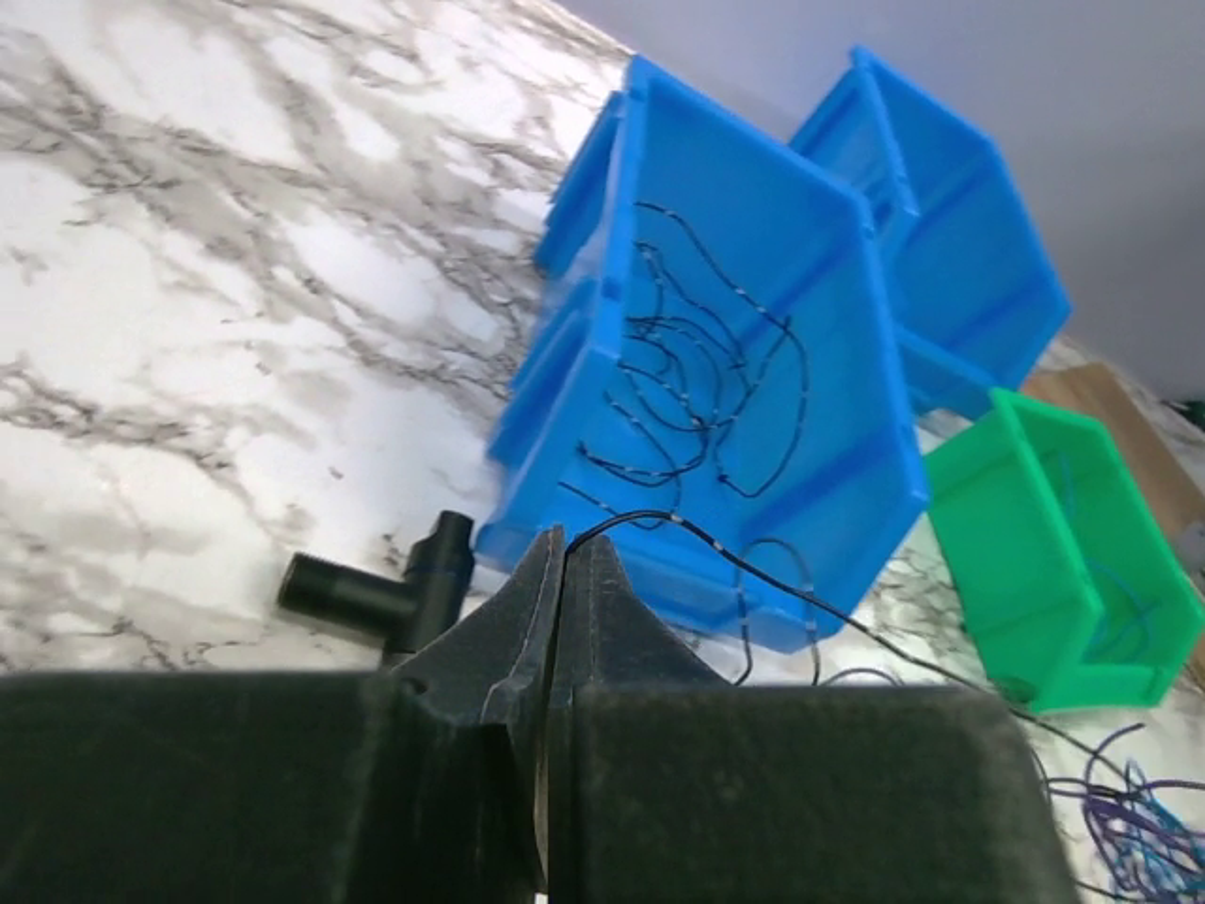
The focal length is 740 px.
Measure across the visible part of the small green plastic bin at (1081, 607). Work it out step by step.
Real size ≈ 18.7 cm
Edges: (977, 422), (1130, 706)
Apparent size = sqrt((1130 - 977)^2 + (706 - 422)^2) = 323 px
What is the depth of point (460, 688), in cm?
7.3
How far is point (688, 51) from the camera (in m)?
0.615
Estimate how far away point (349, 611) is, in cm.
25.3
